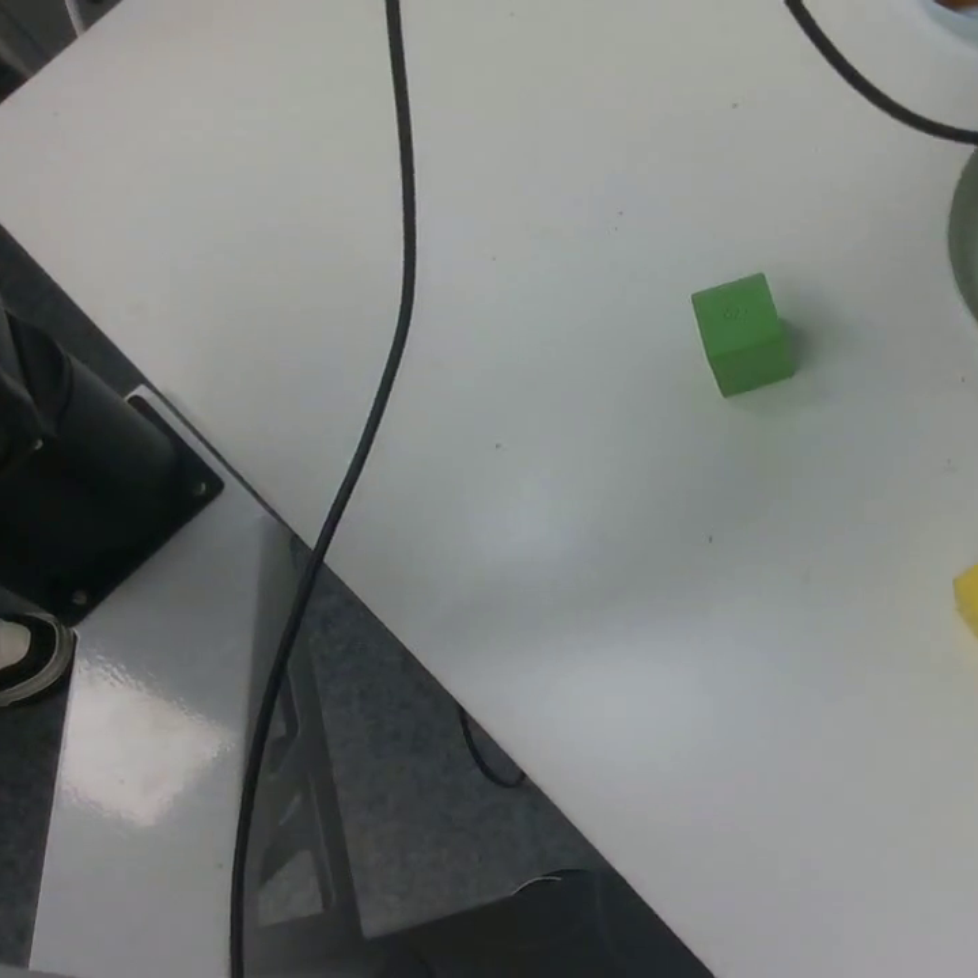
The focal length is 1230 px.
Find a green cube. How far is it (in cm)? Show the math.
Pixel: (747, 348)
Opposite edges: (727, 284), (760, 386)
Size in the image = √((760 - 727)² + (386 - 284)²) = 107 px
Actual size ≈ 4.8 cm
Depth = focal length · actual size / size in the image = 1230 · 4.8 / 107 = 55.2 cm
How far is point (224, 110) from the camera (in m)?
0.742
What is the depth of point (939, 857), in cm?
45.5
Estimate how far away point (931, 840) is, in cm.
45.9
